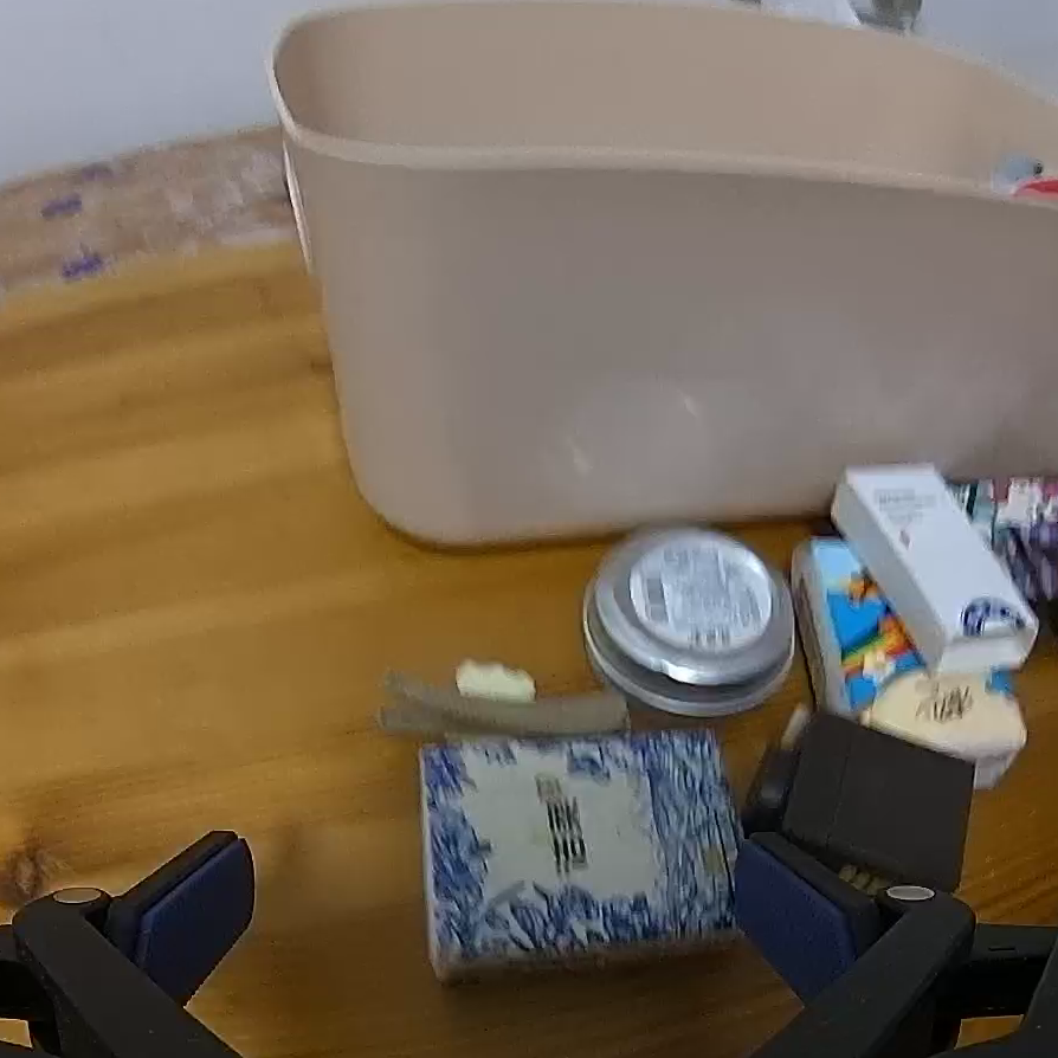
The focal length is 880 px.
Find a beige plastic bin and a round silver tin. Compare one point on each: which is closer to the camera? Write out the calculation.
Beige plastic bin: at (737, 333), depth: about 18.5 cm
Round silver tin: at (685, 619), depth: about 20.5 cm
Compare the depths: 18.5 < 20.5
Closer to the camera: beige plastic bin
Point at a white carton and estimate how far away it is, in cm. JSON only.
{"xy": [930, 557], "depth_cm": 19.6}
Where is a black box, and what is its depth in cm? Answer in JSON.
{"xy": [869, 807], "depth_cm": 16.1}
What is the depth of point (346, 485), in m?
0.26
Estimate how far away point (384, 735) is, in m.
0.21
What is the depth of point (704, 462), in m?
0.22
